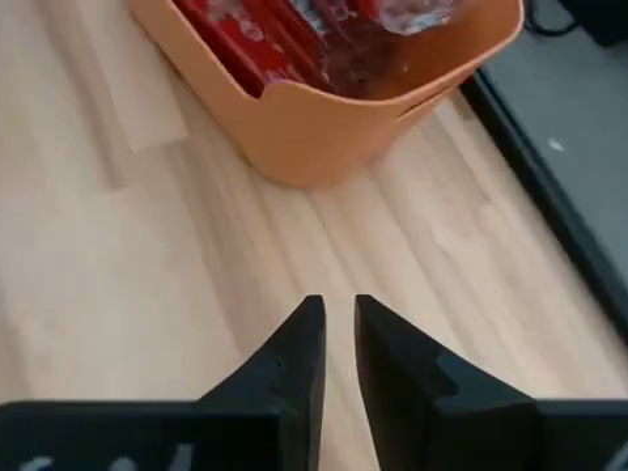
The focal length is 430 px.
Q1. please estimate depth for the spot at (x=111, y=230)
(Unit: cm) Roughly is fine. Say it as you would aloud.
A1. Twenty-six centimetres.

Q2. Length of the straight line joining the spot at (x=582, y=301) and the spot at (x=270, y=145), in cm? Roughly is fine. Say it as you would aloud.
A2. Twenty-nine centimetres.

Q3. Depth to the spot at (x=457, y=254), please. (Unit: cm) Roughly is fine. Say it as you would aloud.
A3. Thirty-three centimetres.

